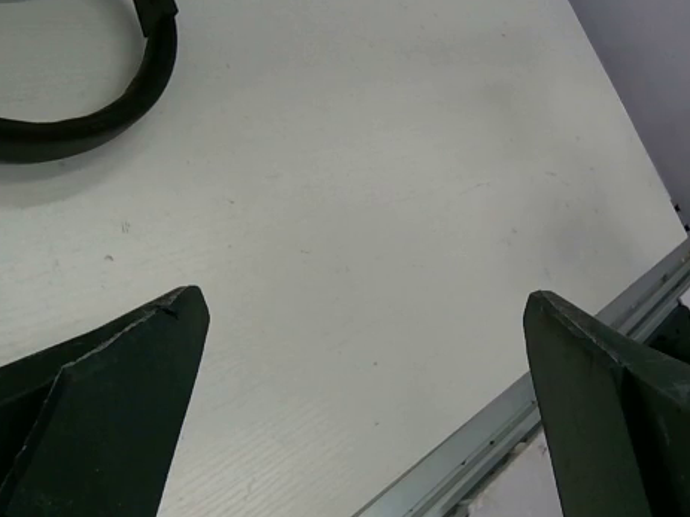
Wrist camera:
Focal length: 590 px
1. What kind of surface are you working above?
A scuffed white tabletop
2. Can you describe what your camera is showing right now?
Two dark gripper fingers are held apart over a scuffed white surface with a metal rail along its edge, and part of a curved black object shows in the top left corner.
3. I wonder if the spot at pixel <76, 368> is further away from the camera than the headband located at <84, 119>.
No
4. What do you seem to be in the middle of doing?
Unclear; the open gripper is over a table
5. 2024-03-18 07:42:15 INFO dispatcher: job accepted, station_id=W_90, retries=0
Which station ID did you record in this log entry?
W_90
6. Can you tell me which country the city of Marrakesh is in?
Morocco
